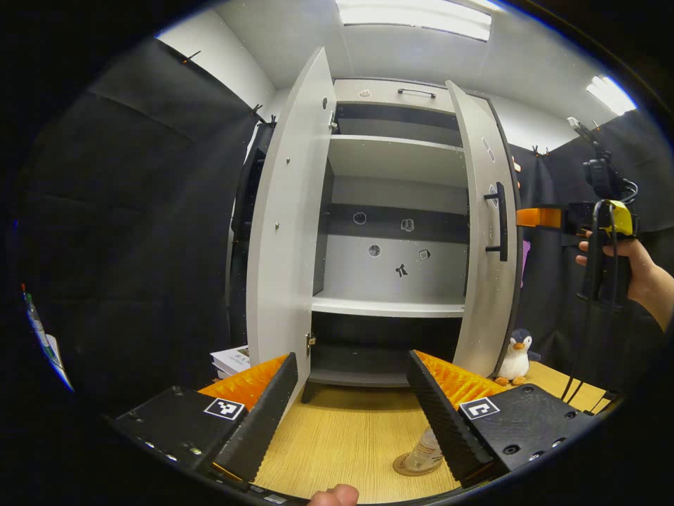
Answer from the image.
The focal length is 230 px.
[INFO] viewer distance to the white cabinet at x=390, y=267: 69.8 cm
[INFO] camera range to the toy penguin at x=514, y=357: 46.0 cm
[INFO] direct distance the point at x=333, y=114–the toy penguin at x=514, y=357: 95.4 cm
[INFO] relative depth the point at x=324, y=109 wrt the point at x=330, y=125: -7.6 cm
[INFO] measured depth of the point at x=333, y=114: 47.1 cm
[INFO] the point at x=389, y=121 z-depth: 55.6 cm
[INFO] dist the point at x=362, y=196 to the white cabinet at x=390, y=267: 27.7 cm
